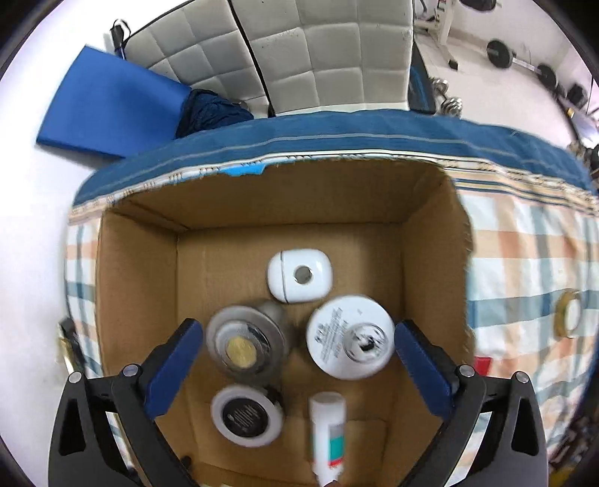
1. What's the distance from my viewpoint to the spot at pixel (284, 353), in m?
It's roughly 0.167m from the lens.
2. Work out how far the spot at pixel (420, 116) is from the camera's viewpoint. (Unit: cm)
The spot at pixel (420, 116) sits about 21.2cm away.
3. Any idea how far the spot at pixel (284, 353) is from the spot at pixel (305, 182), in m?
Roughly 0.125m.
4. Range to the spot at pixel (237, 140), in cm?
25.0cm, roughly.
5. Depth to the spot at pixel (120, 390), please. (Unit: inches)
2.0in from the camera.
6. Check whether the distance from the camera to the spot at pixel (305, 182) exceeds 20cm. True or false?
False.
